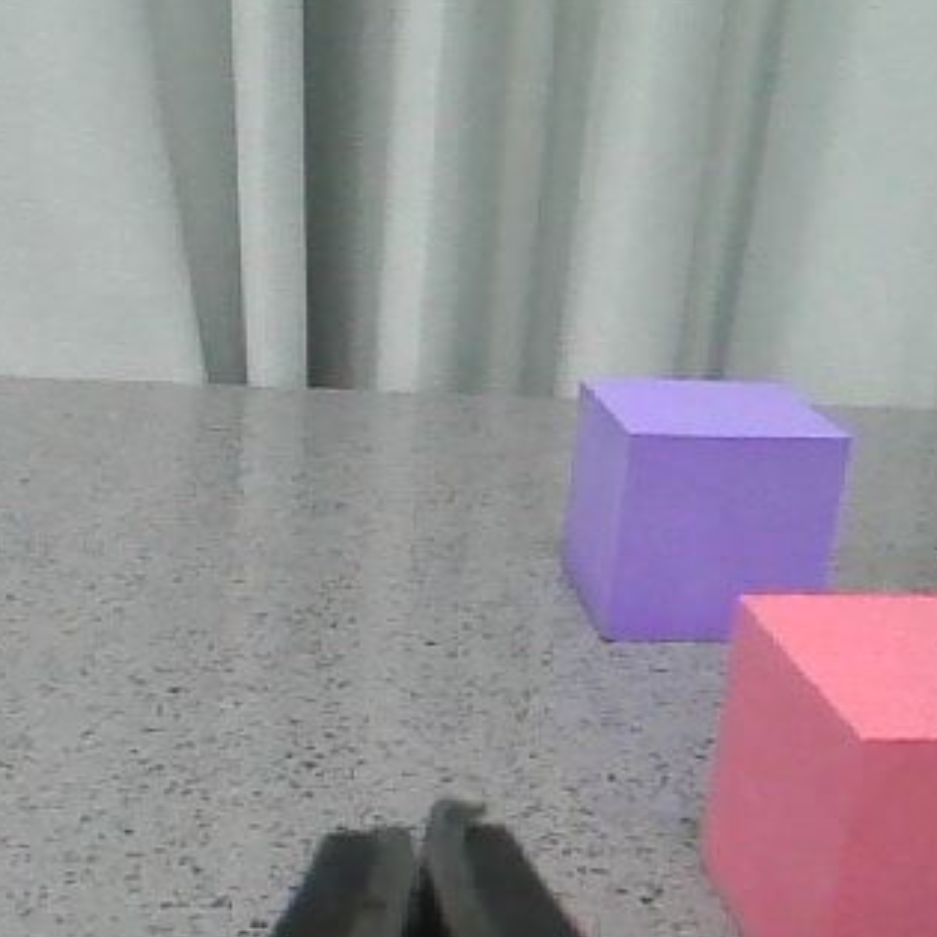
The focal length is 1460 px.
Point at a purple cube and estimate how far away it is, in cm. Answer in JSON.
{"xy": [703, 486], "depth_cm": 38.7}
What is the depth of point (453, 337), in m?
0.669
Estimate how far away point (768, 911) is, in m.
0.263
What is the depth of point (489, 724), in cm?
35.2
